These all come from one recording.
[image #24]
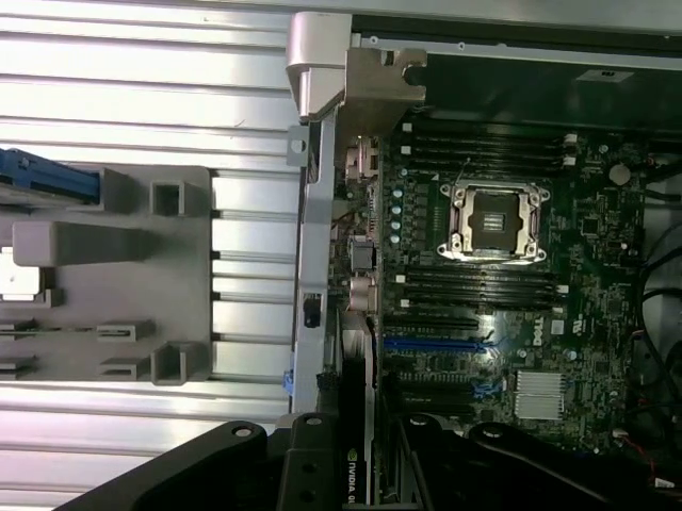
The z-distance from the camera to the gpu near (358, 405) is 0.136 meters.
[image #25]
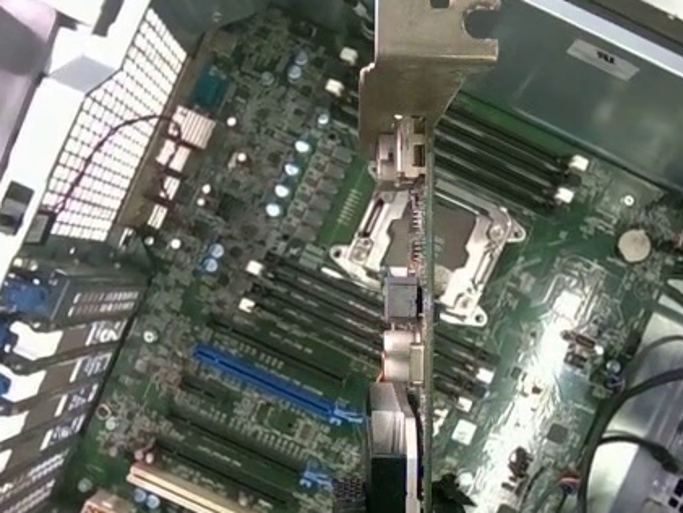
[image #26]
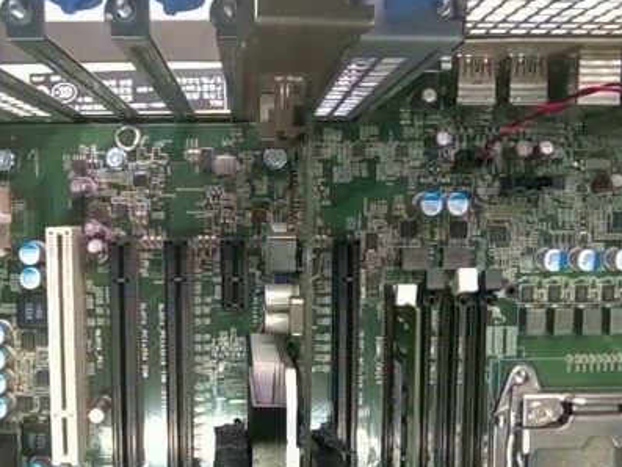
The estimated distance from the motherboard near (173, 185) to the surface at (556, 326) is 0.150 meters.
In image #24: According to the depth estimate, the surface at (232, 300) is 0.407 meters from the camera.
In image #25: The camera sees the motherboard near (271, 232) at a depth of 0.388 meters.
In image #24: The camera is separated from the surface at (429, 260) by 0.387 meters.
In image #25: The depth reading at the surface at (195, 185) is 0.387 meters.
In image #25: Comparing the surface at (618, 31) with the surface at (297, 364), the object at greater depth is the surface at (297, 364).
